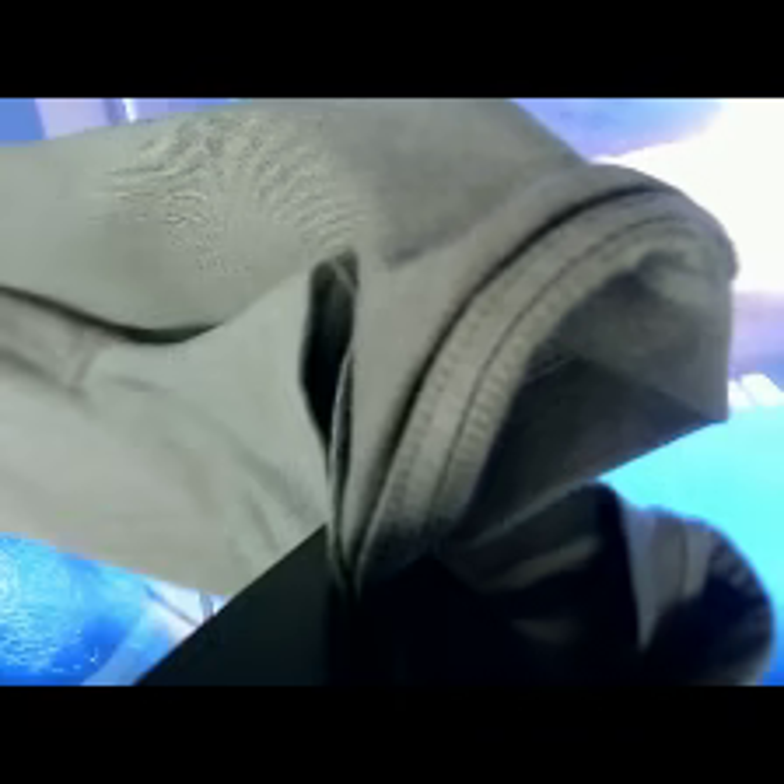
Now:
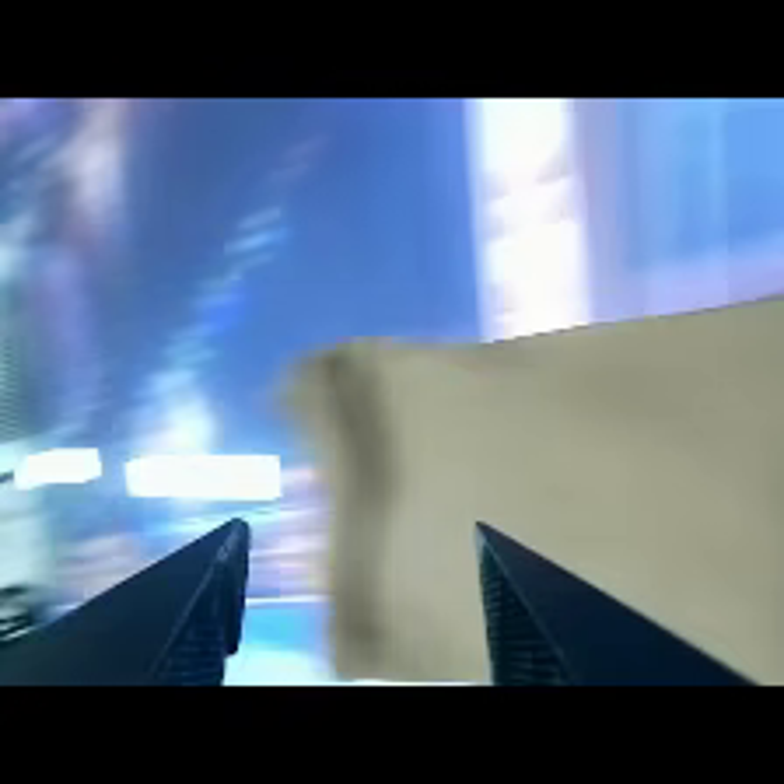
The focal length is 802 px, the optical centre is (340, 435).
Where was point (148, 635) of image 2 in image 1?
on the gripper
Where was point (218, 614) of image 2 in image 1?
on the gripper
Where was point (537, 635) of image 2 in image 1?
on the gripper
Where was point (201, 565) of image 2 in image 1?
on the gripper
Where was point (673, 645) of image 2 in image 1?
on the gripper
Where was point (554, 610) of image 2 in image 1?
on the gripper
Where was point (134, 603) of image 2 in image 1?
on the gripper
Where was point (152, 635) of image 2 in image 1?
on the gripper
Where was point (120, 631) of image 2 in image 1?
on the gripper
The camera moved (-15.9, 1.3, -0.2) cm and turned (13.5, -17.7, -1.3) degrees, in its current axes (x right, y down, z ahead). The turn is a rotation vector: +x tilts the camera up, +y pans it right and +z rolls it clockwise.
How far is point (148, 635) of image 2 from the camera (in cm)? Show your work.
Match in image 1: it moves with the camera, so can't triangulate
Depth by eye ≈ 14.0 cm
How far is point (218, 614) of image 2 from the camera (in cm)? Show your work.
Match in image 1: it moves with the camera, so can't triangulate
Depth by eye ≈ 17.5 cm
